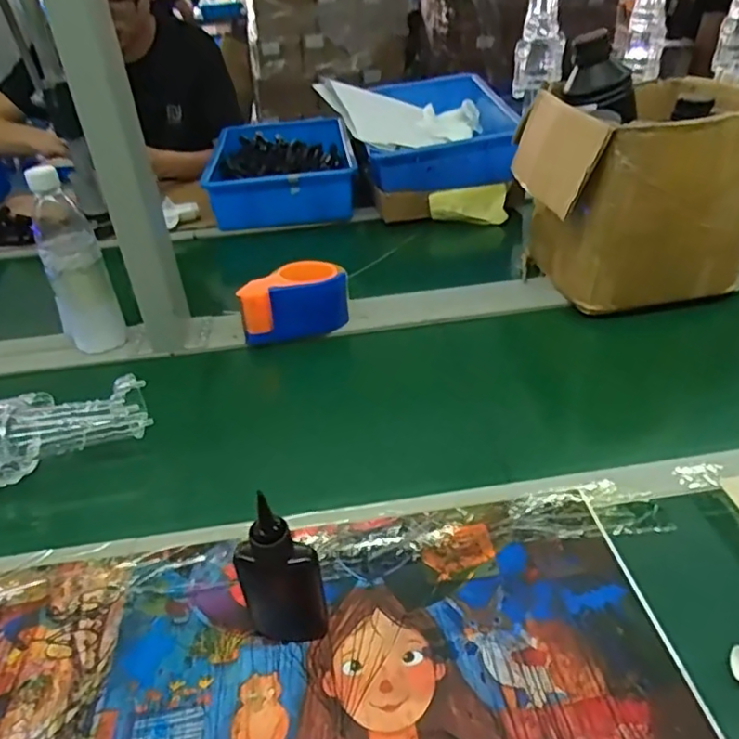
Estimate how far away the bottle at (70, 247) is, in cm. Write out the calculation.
Edges: (40, 165), (104, 352)
True size ≈ 24.5 cm
Size in the image = sqrt((104 - 40)^2 + (352 - 165)^2) = 198 px
Focal length ≈ 610 px
Distance = focal length * true size / size in the image = 610 * 24.5 / 198 = 75.5 cm
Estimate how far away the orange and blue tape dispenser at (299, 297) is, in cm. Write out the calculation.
Edges: (240, 311), (348, 292)
True size ≈ 14.3 cm
Size in the image = sqrt((348 - 240)^2 + (311 - 292)^2) = 110 px
Distance = focal length * true size / size in the image = 610 * 14.3 / 110 = 79.3 cm
